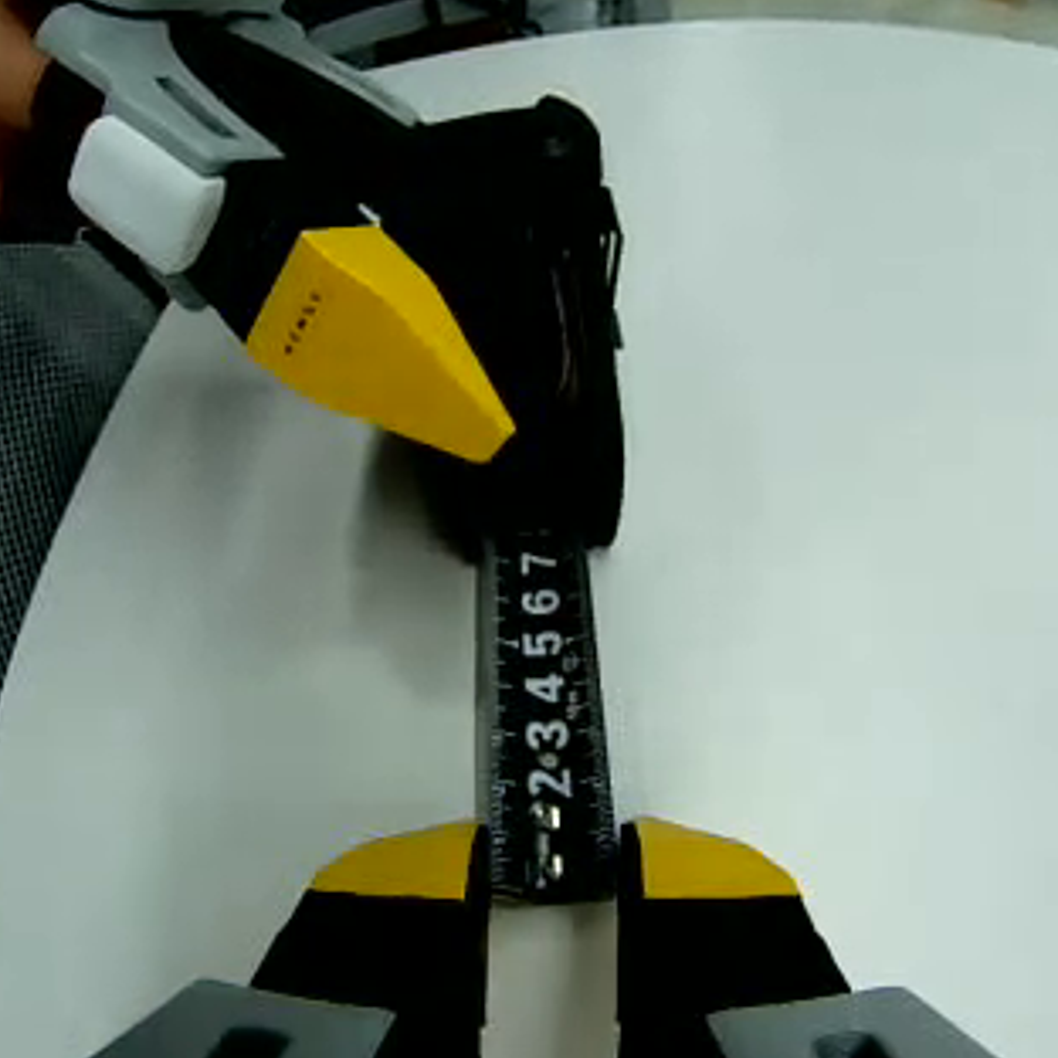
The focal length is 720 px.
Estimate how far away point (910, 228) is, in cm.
23.7
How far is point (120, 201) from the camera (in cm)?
10.7
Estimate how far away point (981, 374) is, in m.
0.188
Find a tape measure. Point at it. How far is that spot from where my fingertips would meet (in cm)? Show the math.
Where the fingertips would meet: at (575, 792), depth ≈ 12.5 cm
Tape measure: at (540, 720), depth ≈ 13.5 cm
Forward = object depth - fingertip depth = 13.5 - 12.5 = 1.0 cm
Right of the fingertips ≈ -0.7 cm
Down from the fingertips ≈ -1.1 cm
Straight-line distance = √(forward² + right² + down²) = √(1.0² + (-0.7)² + (-1.1)²) = 1.6 cm
